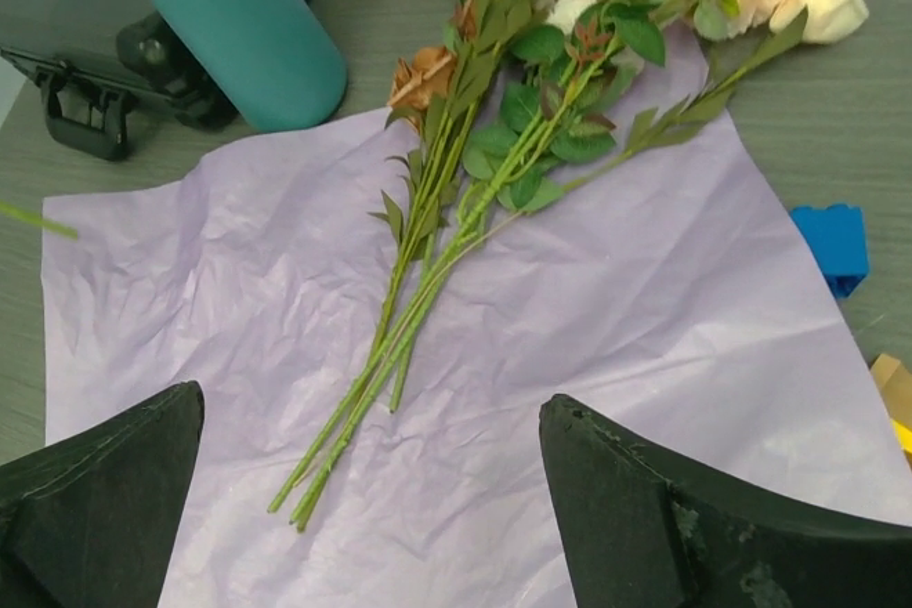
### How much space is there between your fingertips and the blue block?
I'd put it at 11.7 in.

